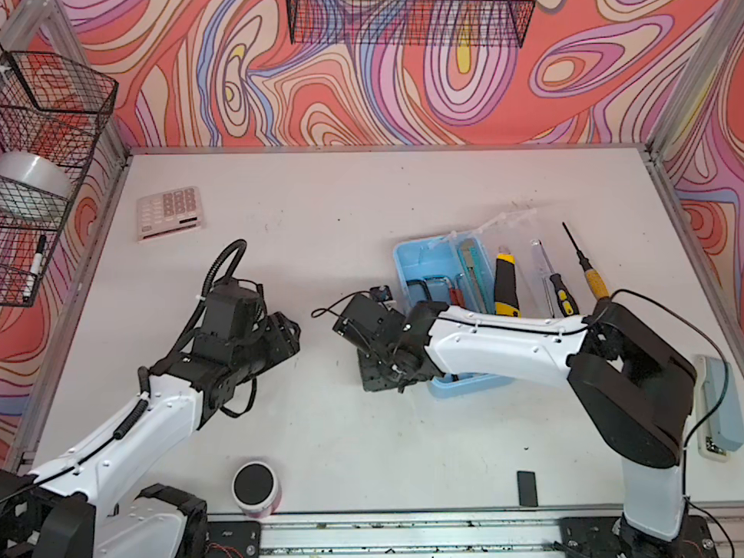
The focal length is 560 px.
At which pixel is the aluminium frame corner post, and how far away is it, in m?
(713, 63), 1.089 m
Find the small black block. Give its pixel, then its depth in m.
(527, 490), 0.795 m
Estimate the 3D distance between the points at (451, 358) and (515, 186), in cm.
64.1
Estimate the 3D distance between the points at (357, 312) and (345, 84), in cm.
59.4
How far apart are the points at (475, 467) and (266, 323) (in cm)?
37.2
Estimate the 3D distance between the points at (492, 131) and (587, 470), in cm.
70.1
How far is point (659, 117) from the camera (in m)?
1.232
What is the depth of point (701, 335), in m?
0.524
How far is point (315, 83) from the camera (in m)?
1.153
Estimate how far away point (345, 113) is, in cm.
121.7
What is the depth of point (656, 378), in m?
0.512
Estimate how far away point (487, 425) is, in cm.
86.3
